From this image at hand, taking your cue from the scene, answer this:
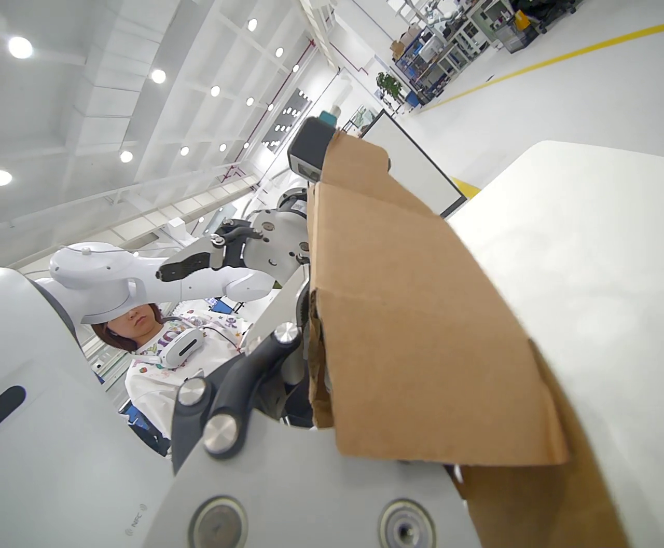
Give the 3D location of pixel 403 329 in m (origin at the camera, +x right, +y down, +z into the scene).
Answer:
(0.021, 0.019, 0.068)

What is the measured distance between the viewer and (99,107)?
3.586 meters

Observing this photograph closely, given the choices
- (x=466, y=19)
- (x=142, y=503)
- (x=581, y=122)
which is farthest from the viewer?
(x=466, y=19)

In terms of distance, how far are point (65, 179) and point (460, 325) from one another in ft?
18.739

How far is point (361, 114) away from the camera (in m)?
5.012

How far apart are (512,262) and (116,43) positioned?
538.3 centimetres

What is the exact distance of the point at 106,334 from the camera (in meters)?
0.754

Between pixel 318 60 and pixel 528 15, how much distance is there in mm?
4742

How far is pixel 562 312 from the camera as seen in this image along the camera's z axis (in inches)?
9.64

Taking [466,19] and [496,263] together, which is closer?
[496,263]

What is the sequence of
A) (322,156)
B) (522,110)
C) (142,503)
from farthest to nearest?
(522,110) > (142,503) > (322,156)

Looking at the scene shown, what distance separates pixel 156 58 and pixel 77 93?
1.373m

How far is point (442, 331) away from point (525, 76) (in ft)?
9.107

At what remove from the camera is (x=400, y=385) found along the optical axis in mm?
61

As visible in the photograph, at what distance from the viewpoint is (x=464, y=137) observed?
2.082 meters

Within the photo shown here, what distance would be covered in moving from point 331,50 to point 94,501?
6.970m

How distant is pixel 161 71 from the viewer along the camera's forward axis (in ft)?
12.903

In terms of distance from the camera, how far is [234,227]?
0.224 meters

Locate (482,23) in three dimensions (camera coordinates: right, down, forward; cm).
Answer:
(180.4, -275.8, 263.5)

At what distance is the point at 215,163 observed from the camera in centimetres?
619.2

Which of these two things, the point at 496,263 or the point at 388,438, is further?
the point at 496,263

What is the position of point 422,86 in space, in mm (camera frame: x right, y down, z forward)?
(1524, -2802, 3879)

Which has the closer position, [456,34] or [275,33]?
[456,34]
